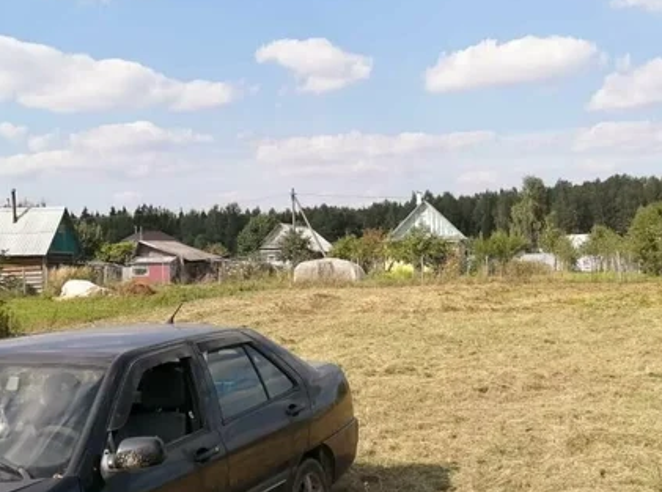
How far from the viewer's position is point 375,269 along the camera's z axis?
169 feet

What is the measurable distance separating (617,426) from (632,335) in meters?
8.54

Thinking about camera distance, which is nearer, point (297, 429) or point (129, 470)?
point (129, 470)

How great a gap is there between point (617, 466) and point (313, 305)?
2079cm

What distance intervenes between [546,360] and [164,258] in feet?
189

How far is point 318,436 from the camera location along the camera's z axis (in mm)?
5573

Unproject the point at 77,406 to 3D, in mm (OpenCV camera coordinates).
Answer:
(-1205, 774, 4006)

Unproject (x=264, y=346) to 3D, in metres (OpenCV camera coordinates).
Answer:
(-0.44, 0.69, 5.61)

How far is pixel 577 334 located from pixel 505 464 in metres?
10.4

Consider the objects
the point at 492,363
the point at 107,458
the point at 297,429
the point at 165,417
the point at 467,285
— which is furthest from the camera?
the point at 467,285

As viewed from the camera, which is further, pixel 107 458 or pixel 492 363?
pixel 492 363

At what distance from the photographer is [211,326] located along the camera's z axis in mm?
5535

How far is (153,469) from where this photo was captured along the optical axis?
403 cm

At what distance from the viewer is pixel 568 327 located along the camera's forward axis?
60.3 feet

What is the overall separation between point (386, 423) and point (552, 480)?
2811 mm

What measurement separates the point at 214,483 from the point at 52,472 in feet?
3.26

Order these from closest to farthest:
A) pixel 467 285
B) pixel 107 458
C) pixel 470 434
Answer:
1. pixel 107 458
2. pixel 470 434
3. pixel 467 285

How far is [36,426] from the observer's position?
3.96m

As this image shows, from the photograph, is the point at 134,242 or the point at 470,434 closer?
the point at 470,434

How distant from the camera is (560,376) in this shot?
37.9 ft

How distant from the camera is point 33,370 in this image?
4.31 metres

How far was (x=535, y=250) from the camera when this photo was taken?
77.8 meters

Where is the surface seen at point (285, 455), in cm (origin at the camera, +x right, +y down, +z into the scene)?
(-28, 132, 511)
